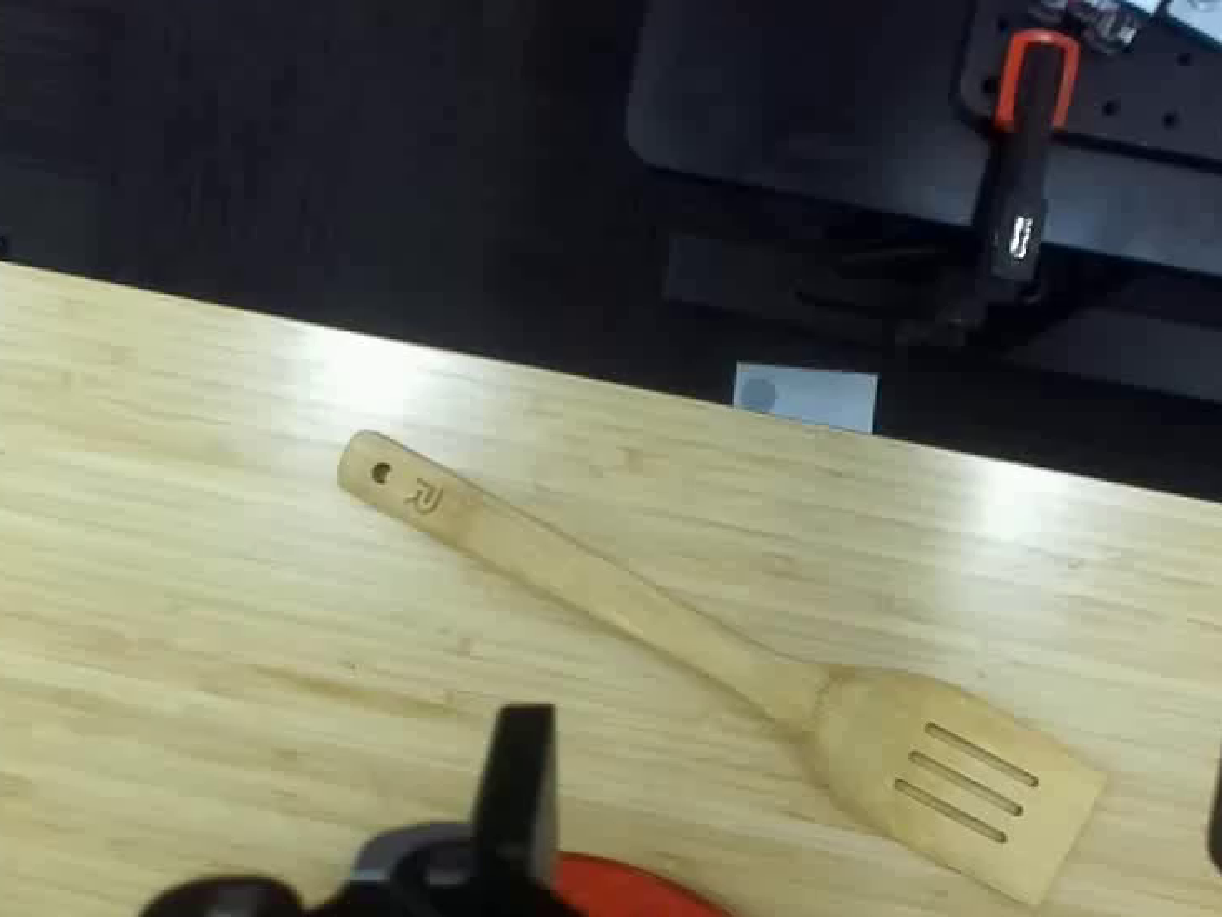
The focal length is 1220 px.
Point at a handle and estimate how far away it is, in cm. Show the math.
Location: (392, 479)
Edges: (344, 453), (815, 703)
Apparent span = sqrt((815 - 344)**2 + (703 - 453)**2) = 533 px
True span ~ 19.7 cm
Distance from the camera = focal length * true span / apparent span = 1220 * 19.7 / 533 = 45.1 cm
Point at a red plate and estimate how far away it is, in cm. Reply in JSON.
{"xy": [621, 894], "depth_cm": 44.1}
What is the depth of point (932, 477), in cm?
44.3
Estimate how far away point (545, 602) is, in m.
0.452
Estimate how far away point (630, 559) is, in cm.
44.9
